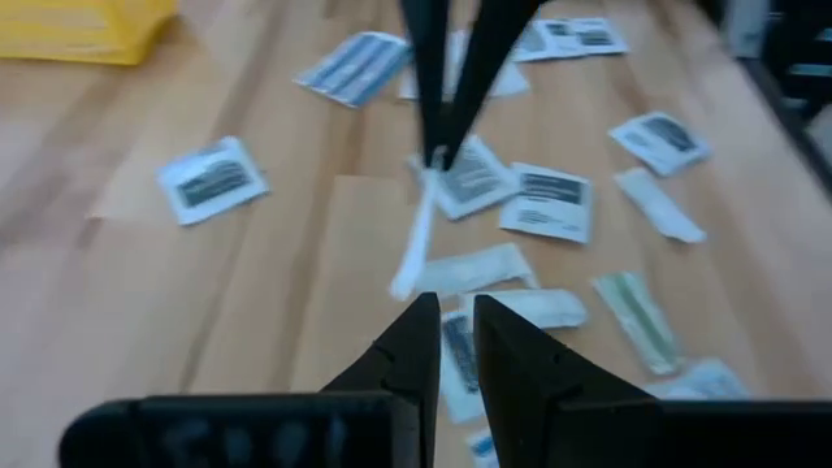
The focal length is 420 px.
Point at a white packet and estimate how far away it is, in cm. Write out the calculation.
Position in the image: (674, 225)
Opposite edges: (625, 171), (691, 242)
Span in the image = √((691 − 625)² + (242 − 171)²) = 97 px
Actual span ≈ 5.8 cm
Depth = focal length × actual span ÷ span in the image = 420 × 5.8 ÷ 97 = 25.1 cm
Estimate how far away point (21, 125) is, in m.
0.269
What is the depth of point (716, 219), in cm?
25.2
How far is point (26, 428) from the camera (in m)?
0.170
